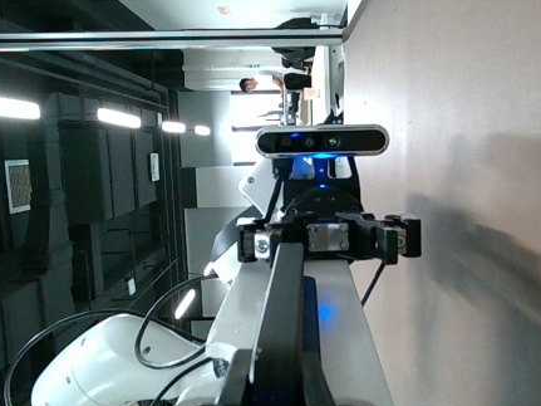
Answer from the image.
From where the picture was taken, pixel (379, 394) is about 17.4 centimeters away.
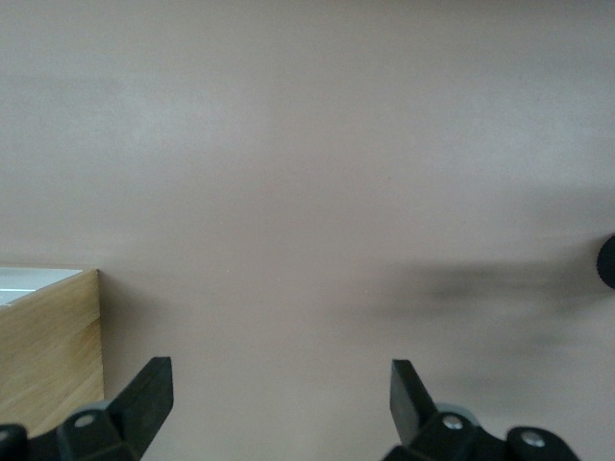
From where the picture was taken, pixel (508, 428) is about 59.8 centimeters away.
